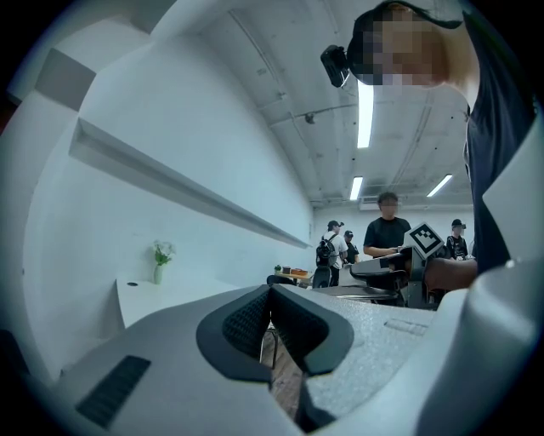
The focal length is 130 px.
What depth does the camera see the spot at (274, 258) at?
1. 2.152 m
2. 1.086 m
1.
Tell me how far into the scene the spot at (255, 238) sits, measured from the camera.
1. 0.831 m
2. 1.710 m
2.
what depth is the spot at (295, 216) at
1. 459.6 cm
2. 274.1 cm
2.
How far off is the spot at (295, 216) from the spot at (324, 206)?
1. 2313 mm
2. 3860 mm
1.
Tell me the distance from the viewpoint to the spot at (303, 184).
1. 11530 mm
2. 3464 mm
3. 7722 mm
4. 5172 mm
2.
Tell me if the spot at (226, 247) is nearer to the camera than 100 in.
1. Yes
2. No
1.
